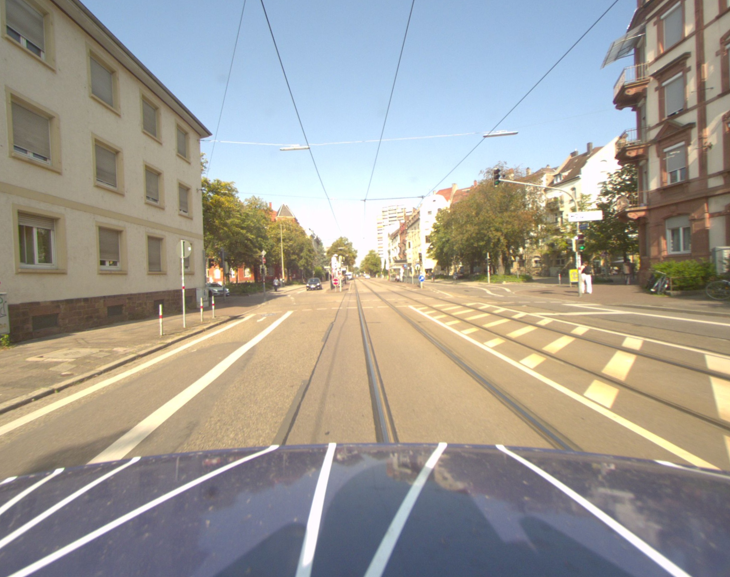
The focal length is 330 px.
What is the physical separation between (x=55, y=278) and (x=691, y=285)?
23272 millimetres

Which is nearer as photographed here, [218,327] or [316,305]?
[218,327]

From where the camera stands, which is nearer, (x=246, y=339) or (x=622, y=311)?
(x=246, y=339)

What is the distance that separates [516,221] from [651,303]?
2403cm

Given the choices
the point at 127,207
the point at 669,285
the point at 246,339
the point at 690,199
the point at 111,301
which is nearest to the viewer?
the point at 246,339

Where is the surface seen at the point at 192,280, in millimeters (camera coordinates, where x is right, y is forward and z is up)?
(-9388, 16736, 395)

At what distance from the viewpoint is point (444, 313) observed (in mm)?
13226

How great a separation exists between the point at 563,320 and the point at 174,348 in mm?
11386

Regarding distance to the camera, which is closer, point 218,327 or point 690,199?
point 218,327

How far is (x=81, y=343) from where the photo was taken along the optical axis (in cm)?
836

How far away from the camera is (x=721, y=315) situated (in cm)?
1055

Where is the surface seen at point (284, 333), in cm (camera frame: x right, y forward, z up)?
(-248, 963, -136)

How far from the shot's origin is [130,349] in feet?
25.2

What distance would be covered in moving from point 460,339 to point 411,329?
1.96 meters

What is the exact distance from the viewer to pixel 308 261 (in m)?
67.6

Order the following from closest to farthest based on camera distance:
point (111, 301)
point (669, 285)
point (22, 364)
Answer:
1. point (22, 364)
2. point (111, 301)
3. point (669, 285)

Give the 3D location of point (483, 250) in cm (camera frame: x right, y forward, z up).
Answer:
(1318, 3852, 434)

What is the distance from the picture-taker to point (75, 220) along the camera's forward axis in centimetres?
931

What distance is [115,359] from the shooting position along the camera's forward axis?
6805 mm

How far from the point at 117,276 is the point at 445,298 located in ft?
52.9

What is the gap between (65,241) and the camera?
29.4ft

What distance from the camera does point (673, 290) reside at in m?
15.3

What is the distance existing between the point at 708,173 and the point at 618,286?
7378mm
